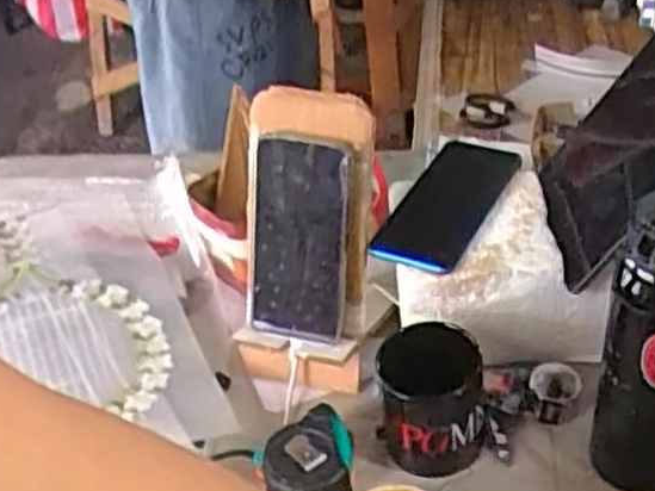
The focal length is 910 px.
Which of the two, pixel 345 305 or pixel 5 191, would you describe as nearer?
pixel 345 305

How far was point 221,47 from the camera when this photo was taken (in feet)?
5.10

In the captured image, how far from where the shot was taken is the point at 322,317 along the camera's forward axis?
82.3 cm

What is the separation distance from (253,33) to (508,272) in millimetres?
885

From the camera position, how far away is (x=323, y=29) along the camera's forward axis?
2808 mm

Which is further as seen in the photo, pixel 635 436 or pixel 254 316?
pixel 254 316

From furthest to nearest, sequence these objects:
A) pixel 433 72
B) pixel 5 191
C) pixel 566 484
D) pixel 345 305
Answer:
1. pixel 433 72
2. pixel 5 191
3. pixel 345 305
4. pixel 566 484

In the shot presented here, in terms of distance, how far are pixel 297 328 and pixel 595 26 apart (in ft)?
3.00

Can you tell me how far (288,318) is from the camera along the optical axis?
847mm

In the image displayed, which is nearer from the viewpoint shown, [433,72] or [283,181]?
[283,181]

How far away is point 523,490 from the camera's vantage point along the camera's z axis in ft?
2.37

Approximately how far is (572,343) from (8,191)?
2.180 feet

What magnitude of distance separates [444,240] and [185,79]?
904 mm

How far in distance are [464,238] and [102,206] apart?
46.2 centimetres

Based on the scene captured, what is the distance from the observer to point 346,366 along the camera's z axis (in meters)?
0.82

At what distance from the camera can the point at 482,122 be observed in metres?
1.22

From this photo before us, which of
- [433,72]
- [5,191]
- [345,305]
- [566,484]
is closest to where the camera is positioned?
[566,484]

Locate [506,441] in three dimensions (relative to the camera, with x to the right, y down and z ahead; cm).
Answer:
(15.2, 16.8, 75.8)

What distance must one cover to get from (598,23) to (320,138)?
2.902ft

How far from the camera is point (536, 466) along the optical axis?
2.417 ft

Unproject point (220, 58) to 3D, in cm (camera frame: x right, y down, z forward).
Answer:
(-16.9, -30.9, 158.0)

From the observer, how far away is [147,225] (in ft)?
3.41

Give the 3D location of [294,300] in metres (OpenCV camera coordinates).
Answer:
(-0.027, 0.050, 0.834)
